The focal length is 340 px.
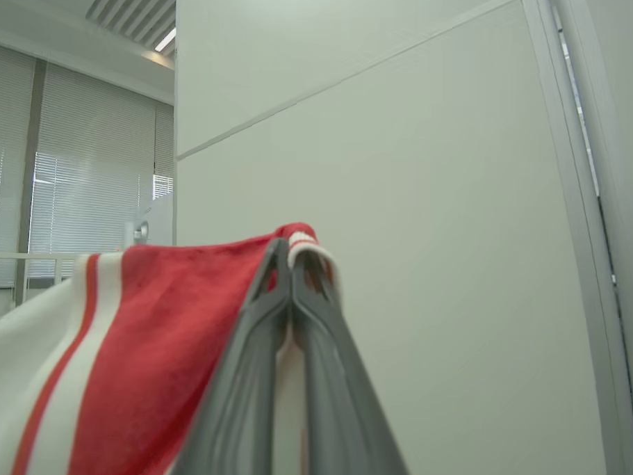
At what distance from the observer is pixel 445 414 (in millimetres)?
543

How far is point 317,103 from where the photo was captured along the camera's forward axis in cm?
75.6

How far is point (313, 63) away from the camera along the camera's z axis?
731 mm

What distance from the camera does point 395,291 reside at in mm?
619

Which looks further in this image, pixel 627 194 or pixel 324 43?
pixel 324 43

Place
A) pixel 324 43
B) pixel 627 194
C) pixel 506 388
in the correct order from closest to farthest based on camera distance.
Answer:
pixel 627 194
pixel 506 388
pixel 324 43

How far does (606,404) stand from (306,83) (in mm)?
739

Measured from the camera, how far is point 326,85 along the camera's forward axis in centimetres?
72.1

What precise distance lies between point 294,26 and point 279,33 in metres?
0.037

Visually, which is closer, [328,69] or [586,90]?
[586,90]

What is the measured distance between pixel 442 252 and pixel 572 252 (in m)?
0.173

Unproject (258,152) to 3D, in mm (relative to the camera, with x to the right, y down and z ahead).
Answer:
(-137, -202, 795)

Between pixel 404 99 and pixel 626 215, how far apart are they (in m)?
0.381

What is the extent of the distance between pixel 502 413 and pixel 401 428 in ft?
0.529

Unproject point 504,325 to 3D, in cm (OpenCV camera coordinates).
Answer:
(27.6, 12.8, 51.5)

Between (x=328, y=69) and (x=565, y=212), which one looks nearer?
(x=565, y=212)

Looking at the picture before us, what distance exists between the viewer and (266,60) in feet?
2.521

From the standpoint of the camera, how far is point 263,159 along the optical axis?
78.9 cm

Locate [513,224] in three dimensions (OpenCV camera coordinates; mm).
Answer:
(295, -19, 524)

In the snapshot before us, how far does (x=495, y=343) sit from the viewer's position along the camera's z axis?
1.700 ft

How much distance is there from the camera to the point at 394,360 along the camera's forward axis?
605 millimetres

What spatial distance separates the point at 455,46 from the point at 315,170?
0.340 metres

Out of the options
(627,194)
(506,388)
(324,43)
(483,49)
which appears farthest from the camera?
(324,43)
